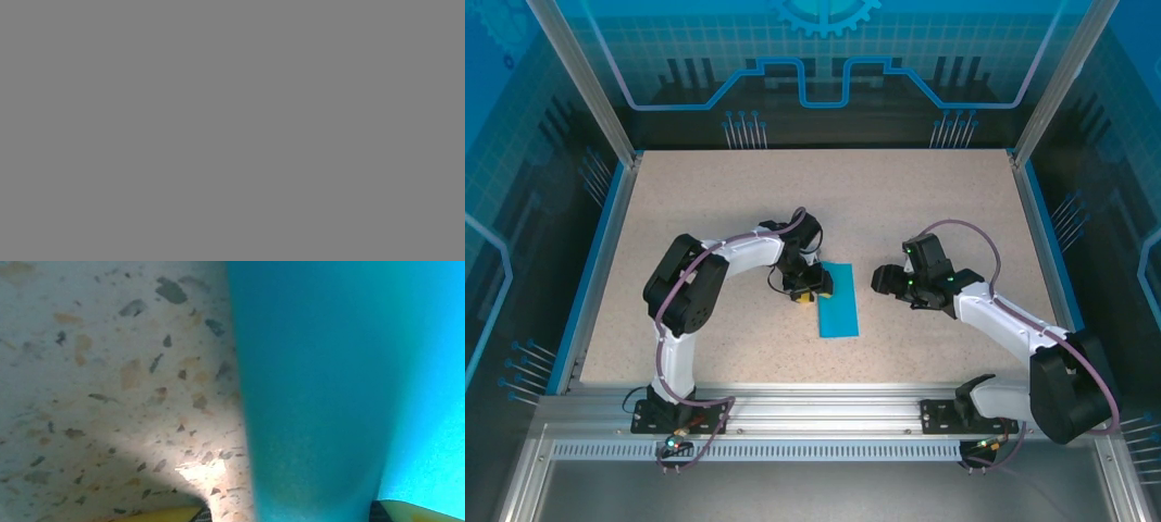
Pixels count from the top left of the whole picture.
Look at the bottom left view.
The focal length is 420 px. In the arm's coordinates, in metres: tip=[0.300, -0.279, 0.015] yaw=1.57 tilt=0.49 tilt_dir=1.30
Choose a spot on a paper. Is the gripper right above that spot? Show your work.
Paper: at (387, 301)
Spot straight below the gripper: (278, 508)
Offset right in the picture: about 0.023 m
Offset up in the picture: about 0.047 m
Picture right, in the arm's axes = (cos(yaw), sin(yaw)) = (cos(1.57), sin(1.57)) = (0.001, 1.000)
Picture up, in the arm's axes = (-sin(yaw), cos(yaw)) = (-1.000, 0.001)
Move = offset right * picture right + offset up * picture up = 0.023 * (0.001, 1.000) + 0.047 * (-1.000, 0.001) = (-0.047, 0.023) m
New position = tip + move = (0.300, -0.279) + (-0.047, 0.023) = (0.253, -0.256) m
Distance to move = sqrt((-0.047)^2 + 0.023^2) = 0.052 m
Lined up (within 0.02 m)? 0.052 >= 0.02, so no
